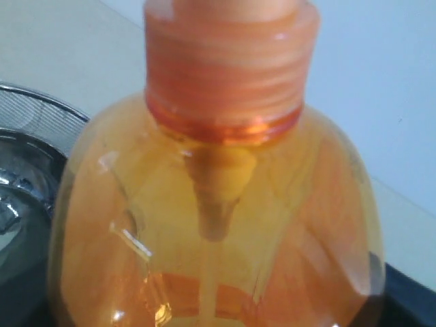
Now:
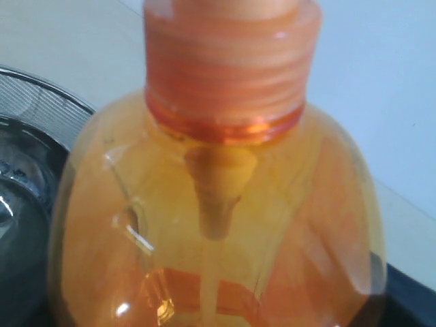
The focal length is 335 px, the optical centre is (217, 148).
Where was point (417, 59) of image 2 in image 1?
[395, 65]
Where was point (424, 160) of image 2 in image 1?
[407, 160]
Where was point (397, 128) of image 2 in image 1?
[380, 130]
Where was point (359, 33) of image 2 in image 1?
[339, 41]
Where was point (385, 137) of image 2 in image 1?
[370, 139]
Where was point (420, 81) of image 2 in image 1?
[399, 85]
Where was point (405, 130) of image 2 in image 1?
[388, 132]
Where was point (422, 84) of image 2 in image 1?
[401, 88]
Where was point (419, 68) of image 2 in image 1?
[397, 73]
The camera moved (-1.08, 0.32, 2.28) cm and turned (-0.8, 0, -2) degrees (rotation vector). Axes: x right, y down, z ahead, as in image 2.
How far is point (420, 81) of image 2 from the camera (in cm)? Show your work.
Match in image 1: (399, 85)
Lens distortion: small
With the camera's turn undone = (399, 85) rotated by (0.8, 0, 2) degrees = (402, 87)
Shift in x = 402 − 420 = -18 px
Pixels from centre = 402 − 217 = 185 px
Depth = (focal length × move right − pixels from centre × move ahead) ÷ shift = (335 × (-1.08) − 185 × 2.28) ÷ (-18) = (-361.8 − 421.8) ÷ (-18) = -783.6 ÷ (-18) = 43.5 cm
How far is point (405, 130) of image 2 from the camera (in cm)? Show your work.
Match in image 1: (388, 132)
Lens distortion: small
With the camera's turn undone = (388, 132) rotated by (0.8, 0, 2) degrees = (389, 133)
Shift in x = 389 − 405 = -16 px
Pixels from centre = 389 − 217 = 172 px
Depth = (focal length × move right − pixels from centre × move ahead) ÷ shift = (335 × (-1.08) − 172 × 2.28) ÷ (-16) = (-361.8 − 392.16) ÷ (-16) = -753.96 ÷ (-16) = 47.1 cm
